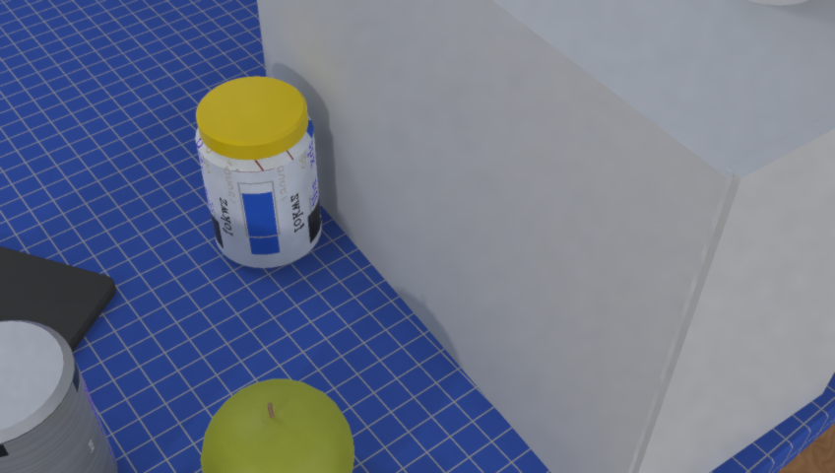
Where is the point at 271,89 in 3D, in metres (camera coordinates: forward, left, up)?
(0.602, 0.093, 0.094)

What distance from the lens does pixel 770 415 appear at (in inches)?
21.32

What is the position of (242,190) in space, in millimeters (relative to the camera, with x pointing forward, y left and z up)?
(588, 109, 28)

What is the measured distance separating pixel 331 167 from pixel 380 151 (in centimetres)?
8.8

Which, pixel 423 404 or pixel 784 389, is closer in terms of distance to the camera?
pixel 784 389

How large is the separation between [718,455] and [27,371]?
0.37 metres

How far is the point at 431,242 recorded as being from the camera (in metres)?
0.55

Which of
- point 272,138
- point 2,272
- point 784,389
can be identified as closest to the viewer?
point 784,389

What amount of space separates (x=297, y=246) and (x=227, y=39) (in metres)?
0.28

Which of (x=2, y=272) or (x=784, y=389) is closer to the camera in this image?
(x=784, y=389)

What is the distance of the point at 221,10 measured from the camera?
2.847 ft

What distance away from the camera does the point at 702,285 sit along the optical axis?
0.36 m

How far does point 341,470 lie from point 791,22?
300 mm

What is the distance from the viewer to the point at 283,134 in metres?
0.57

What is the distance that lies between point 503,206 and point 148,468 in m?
0.26

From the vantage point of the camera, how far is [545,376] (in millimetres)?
500

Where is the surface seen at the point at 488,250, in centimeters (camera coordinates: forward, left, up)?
(49.6, -3.7, -0.7)

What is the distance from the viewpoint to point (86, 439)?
475 millimetres

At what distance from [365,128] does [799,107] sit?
10.88 inches

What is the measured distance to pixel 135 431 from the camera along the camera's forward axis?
556 millimetres

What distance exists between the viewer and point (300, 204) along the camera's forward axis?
0.61 m

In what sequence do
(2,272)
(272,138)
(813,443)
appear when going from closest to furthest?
(272,138), (2,272), (813,443)

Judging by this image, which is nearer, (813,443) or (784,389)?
(784,389)
